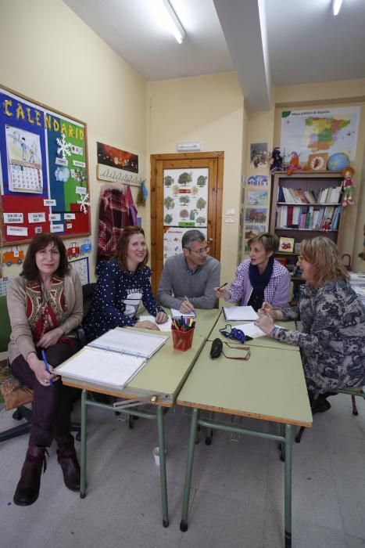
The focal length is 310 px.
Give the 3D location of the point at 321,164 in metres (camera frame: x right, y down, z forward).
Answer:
(1.91, -1.49, 4.27)

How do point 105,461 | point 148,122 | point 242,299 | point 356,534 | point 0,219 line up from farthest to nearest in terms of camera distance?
point 148,122 > point 242,299 > point 0,219 > point 105,461 > point 356,534

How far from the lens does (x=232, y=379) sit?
1.33 metres

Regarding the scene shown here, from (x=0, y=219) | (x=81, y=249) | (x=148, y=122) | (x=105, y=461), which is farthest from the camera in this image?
(x=148, y=122)

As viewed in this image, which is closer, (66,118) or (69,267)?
(69,267)

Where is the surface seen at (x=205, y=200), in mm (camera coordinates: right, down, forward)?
(317, -986, 4207)

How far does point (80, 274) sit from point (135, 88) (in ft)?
8.21

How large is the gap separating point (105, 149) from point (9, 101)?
3.98 ft

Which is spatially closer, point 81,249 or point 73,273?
point 73,273

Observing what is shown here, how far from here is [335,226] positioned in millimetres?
4172

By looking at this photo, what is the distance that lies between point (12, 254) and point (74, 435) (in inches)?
52.0

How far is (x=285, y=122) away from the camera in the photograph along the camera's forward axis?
4.37m

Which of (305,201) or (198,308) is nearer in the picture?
(198,308)

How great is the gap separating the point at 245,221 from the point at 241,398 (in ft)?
12.0

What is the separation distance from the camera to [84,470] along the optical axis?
4.95 feet

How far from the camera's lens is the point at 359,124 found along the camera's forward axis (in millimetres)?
4109

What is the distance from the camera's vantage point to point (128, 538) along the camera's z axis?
1337mm

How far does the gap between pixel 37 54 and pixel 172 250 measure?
2637mm

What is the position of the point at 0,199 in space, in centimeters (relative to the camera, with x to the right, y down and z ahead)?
(-125, -51, 214)

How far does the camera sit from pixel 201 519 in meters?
1.43

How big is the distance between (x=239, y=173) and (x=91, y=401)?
133 inches

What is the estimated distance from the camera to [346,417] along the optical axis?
2.19 meters

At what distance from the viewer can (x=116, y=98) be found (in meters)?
3.47
